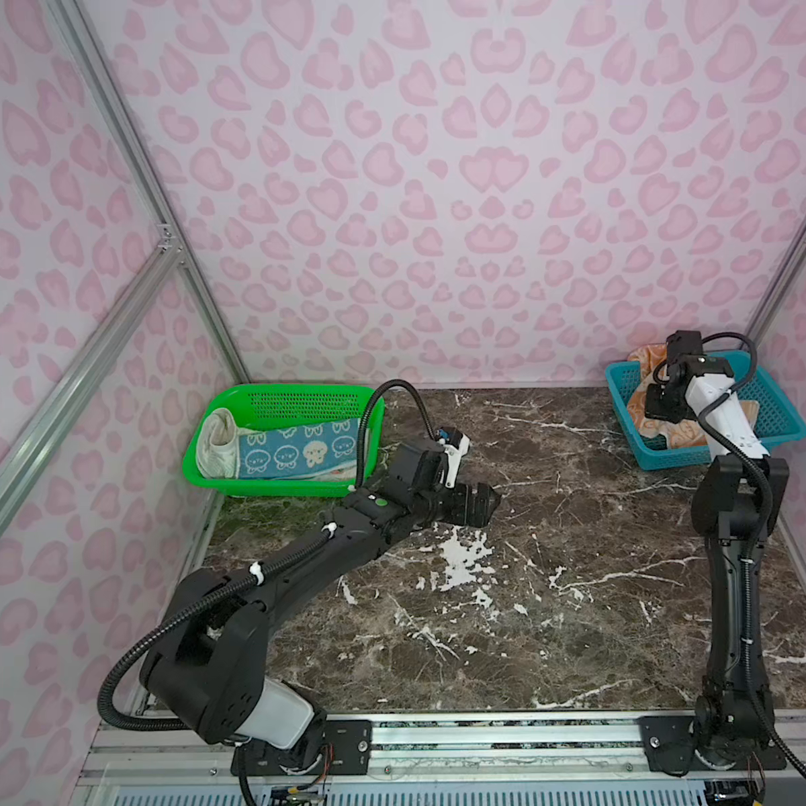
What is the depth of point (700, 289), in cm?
106.6
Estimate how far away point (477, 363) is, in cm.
122.3
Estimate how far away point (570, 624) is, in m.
0.87
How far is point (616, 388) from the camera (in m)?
1.08
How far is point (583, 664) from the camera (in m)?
0.83
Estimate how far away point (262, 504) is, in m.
1.03
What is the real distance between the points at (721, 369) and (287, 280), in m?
0.84
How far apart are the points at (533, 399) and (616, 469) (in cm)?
25.8
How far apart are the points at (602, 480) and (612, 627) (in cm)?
30.6
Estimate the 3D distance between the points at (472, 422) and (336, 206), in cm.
52.6
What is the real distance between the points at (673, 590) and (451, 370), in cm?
67.9
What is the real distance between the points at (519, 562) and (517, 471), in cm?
20.7
